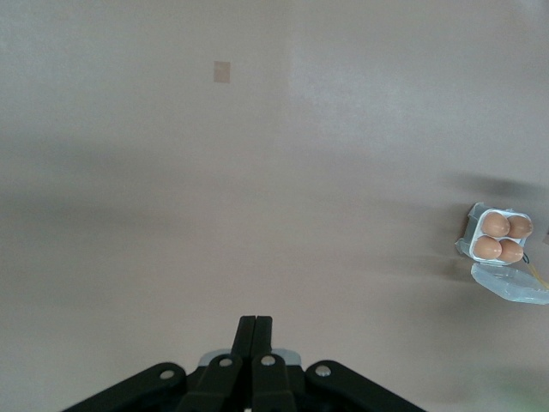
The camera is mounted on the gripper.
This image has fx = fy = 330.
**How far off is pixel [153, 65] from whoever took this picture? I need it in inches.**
I'd estimate 18.9 in.

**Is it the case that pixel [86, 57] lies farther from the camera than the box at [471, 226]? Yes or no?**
No

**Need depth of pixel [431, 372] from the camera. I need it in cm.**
70.1 cm from the camera.

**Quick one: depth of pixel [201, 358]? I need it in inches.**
Roughly 24.3 in from the viewpoint.

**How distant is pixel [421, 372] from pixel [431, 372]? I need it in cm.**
About 2.2 cm apart.

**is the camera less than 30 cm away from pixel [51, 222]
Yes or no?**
No

